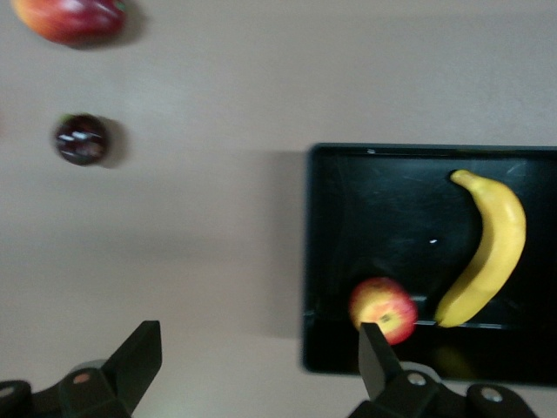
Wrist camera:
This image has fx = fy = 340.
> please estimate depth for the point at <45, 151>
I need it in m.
0.438 m or so.
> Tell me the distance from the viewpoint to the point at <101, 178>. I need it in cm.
It's about 43.9 cm away.
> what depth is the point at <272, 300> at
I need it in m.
That's 0.453 m.
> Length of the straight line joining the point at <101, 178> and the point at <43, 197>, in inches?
The distance is about 3.6 in.
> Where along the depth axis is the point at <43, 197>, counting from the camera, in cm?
About 45.1 cm from the camera.
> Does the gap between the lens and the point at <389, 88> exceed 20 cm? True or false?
true
